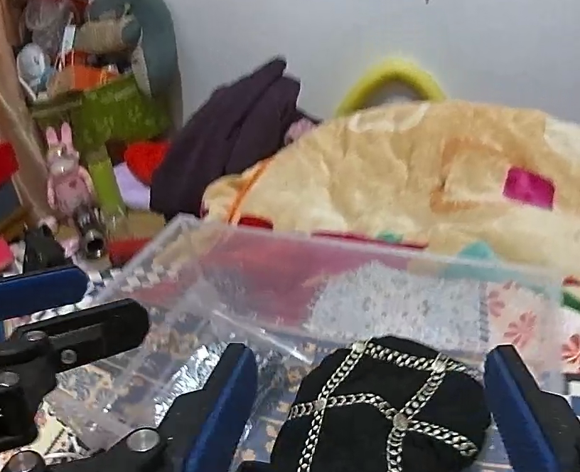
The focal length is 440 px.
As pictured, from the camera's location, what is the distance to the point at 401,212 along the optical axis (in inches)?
25.92

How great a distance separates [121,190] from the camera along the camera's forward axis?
113.8 cm

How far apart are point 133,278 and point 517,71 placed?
1.42 metres

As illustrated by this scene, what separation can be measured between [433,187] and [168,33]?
1381 millimetres

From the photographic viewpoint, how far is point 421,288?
24.9cm

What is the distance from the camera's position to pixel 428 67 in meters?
1.38

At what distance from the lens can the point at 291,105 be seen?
0.96 meters

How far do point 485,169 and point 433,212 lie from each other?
0.13m

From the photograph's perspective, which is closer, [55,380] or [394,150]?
[55,380]

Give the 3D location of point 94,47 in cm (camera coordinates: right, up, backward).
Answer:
(-84.8, 77.4, -159.6)

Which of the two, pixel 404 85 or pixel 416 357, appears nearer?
pixel 416 357

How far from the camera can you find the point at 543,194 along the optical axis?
0.60 metres

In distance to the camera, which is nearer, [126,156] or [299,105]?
[126,156]

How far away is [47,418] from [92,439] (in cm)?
7.9

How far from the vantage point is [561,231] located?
0.53 metres

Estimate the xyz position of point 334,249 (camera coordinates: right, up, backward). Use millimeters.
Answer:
(27, -8, -265)

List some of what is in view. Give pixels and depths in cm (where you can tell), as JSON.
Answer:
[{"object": "clear plastic bin", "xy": [153, 259]}, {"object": "beige blanket", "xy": [452, 174], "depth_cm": 67.0}]

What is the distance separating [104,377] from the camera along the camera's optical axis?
0.805 ft
